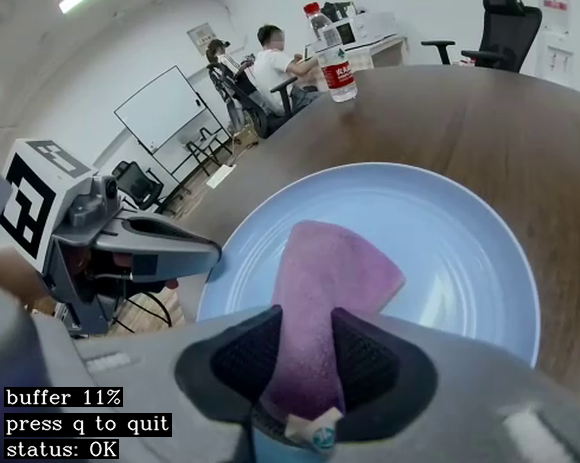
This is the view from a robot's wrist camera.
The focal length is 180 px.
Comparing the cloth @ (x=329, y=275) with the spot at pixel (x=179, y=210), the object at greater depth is the spot at pixel (x=179, y=210).
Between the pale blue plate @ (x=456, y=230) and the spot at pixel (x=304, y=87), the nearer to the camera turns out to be the pale blue plate @ (x=456, y=230).
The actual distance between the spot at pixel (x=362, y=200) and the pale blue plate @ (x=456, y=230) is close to 8.8 cm.
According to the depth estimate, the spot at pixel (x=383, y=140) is 21.7 cm from the camera.
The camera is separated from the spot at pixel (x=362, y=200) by 16.7 cm.
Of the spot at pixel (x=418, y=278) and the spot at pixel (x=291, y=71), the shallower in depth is the spot at pixel (x=418, y=278).
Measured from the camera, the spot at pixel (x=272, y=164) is 31.9 cm away.
